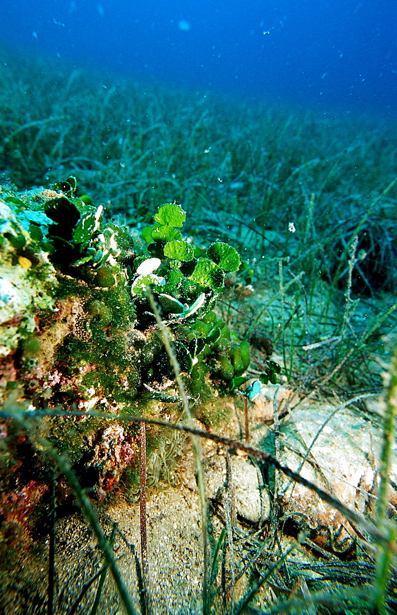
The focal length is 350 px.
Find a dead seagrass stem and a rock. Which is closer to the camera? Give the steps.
Dead seagrass stem: at (193, 438), depth: about 21.2 cm
Rock: at (242, 487), depth: about 32.1 cm
Comparison: 21.2 < 32.1
Answer: dead seagrass stem
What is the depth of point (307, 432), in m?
0.366
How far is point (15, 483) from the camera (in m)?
0.236
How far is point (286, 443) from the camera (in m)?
0.357
